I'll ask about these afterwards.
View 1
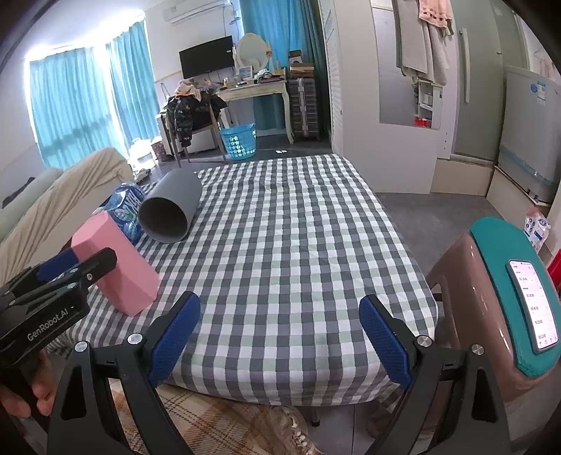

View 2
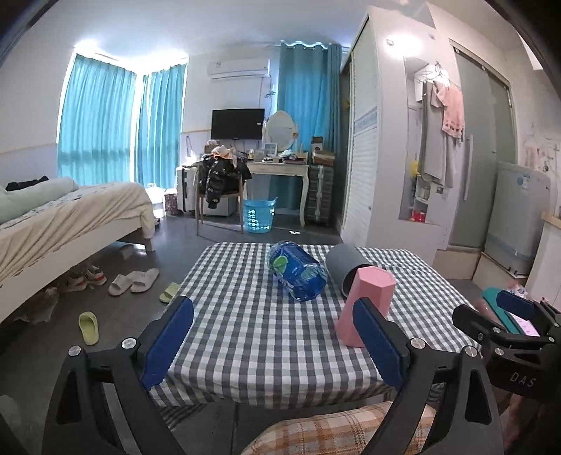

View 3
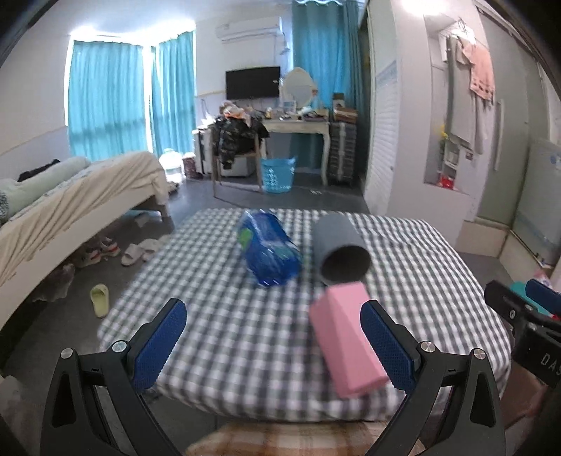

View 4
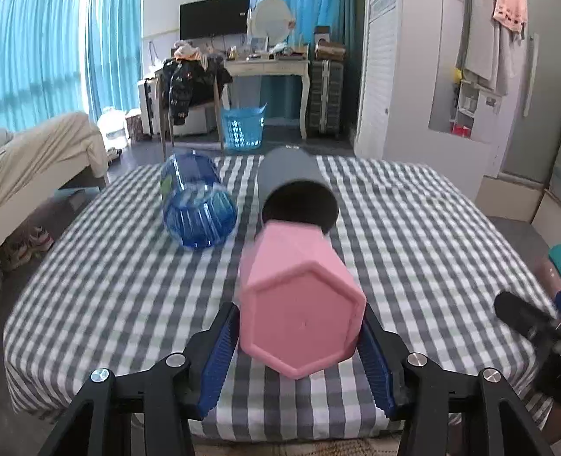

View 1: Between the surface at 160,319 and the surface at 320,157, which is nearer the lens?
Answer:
the surface at 160,319
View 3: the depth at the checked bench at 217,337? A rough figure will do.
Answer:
approx. 0.21 m
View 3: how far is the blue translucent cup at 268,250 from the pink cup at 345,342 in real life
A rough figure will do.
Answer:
approx. 0.13 m
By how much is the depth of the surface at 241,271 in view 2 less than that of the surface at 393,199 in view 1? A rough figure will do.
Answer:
0.72 m
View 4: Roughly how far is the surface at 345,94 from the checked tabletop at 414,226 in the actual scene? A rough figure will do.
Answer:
approx. 2.16 m
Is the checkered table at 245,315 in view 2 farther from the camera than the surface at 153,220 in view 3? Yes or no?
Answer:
no
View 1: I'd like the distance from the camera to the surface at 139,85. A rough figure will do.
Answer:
approx. 2.10 m
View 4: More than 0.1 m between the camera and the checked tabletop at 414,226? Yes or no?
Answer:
yes
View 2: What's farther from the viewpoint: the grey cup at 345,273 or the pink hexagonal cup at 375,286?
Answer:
the grey cup
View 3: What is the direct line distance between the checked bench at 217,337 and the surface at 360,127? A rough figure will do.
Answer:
approx. 2.43 m
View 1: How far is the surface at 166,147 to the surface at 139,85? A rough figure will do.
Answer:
approx. 1.28 m
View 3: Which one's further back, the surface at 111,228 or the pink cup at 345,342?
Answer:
the surface at 111,228
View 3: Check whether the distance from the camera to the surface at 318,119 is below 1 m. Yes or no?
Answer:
no
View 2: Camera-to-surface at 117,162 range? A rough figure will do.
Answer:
approx. 2.52 m
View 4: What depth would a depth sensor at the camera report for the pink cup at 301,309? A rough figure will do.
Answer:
approx. 0.09 m
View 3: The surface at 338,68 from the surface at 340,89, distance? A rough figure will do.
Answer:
approx. 0.29 m
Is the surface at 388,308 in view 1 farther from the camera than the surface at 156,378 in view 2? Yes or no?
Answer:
yes
